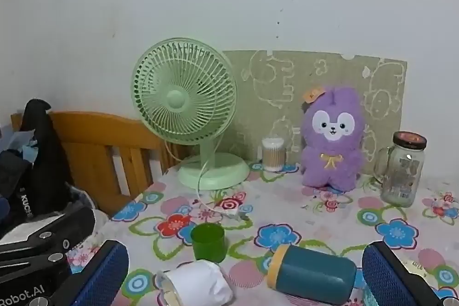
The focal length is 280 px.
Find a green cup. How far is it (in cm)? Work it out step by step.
Location: (208, 241)
Endpoints: (192, 246), (225, 240)
Size in pixels = √((225 - 192)² + (246 - 240)²) = 34 px
Actual size ≈ 5.0 cm
Depth = focal length × actual size / size in pixels = 280 × 5.0 / 34 = 41.2 cm
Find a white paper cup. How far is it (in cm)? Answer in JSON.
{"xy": [196, 290], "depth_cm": 29.6}
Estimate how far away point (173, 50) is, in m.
0.481
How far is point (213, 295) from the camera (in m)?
0.307
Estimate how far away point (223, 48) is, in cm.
66.0
